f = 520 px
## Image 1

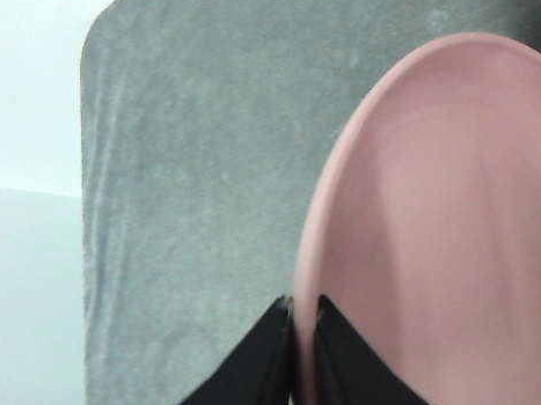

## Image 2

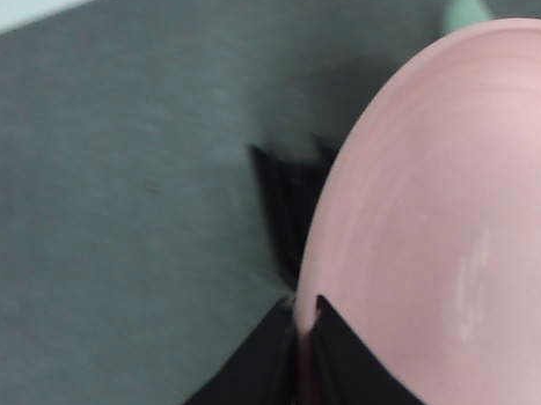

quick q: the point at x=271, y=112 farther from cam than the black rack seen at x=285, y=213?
Yes.
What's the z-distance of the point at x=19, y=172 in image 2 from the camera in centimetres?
60.3 centimeters.
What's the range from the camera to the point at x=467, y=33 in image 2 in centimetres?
16.7 centimeters.
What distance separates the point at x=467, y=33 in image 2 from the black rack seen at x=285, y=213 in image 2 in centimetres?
32.2 centimeters.
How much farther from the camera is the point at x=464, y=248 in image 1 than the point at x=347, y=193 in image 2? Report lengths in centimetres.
2.9 centimeters.
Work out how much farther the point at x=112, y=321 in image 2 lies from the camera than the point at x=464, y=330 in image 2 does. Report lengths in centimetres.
33.4 centimeters.
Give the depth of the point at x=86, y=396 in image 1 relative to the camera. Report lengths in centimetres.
59.5 centimeters.
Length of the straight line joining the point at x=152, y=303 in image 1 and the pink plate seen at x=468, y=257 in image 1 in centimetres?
39.3 centimeters.
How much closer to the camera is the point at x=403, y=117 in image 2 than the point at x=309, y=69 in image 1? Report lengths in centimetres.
23.8 centimeters.
